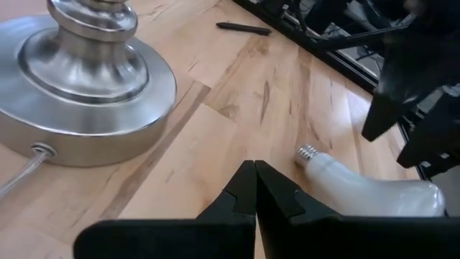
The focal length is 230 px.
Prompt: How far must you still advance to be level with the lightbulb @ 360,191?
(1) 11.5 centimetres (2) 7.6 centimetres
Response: 2

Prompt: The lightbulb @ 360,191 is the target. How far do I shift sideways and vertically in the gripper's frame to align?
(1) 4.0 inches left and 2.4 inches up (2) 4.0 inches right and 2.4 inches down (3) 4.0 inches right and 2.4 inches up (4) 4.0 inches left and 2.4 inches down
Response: 2

